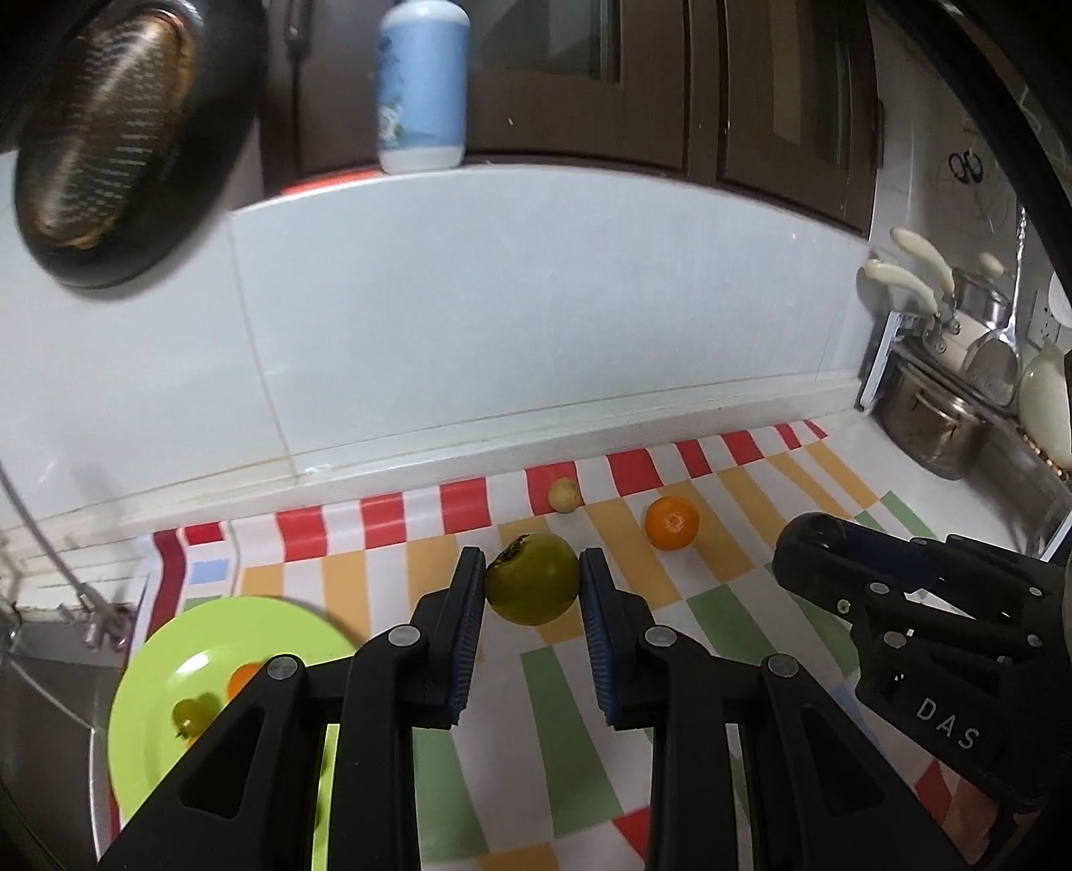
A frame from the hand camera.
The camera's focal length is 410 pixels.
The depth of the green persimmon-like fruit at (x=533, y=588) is 4.4 in.
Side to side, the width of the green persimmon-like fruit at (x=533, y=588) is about 1.2 in.
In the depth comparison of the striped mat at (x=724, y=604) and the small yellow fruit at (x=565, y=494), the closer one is the striped mat.
